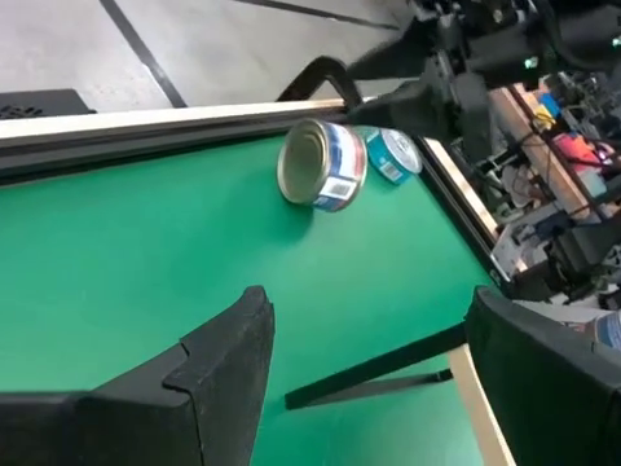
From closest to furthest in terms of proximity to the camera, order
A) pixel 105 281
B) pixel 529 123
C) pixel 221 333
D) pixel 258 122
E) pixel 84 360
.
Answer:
pixel 221 333 < pixel 84 360 < pixel 105 281 < pixel 258 122 < pixel 529 123

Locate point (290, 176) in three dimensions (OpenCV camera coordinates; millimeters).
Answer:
(-19, -54, 409)

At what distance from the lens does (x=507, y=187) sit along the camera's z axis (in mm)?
2902

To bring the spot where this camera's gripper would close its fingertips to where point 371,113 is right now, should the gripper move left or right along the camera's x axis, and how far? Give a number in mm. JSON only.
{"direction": "right", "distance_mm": 32}

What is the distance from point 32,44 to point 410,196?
4.421 ft

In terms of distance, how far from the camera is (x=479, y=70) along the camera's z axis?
296 mm

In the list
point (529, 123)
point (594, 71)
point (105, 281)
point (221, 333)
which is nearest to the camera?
point (221, 333)

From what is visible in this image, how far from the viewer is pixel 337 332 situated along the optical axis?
1.211ft

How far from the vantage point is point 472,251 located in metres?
0.654

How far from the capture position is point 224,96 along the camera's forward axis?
1.840m

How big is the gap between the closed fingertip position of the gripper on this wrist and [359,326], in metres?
0.294

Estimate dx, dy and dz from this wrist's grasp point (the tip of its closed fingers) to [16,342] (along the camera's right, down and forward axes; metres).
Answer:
(-0.163, 0.035, 0.107)

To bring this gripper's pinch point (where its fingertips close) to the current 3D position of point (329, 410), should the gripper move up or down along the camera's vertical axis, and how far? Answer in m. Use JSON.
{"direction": "down", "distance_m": 0.117}

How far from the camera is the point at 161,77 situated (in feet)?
5.365

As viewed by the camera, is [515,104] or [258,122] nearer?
[258,122]

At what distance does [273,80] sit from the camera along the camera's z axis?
2.185m

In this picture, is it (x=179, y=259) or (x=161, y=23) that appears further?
(x=161, y=23)

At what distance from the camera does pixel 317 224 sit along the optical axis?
1.409 ft

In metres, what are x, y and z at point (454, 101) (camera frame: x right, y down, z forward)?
(0.096, -0.087, 0.274)

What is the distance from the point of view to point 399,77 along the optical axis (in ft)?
1.195

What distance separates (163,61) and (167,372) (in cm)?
186.3

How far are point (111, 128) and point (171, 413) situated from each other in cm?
29.1

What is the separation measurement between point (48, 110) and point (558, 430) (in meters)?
0.715

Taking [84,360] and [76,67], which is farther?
[76,67]

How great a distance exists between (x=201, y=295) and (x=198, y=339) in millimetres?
232

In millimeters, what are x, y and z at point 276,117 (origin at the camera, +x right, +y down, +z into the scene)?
(-36, -124, 453)

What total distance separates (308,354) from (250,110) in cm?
25.0
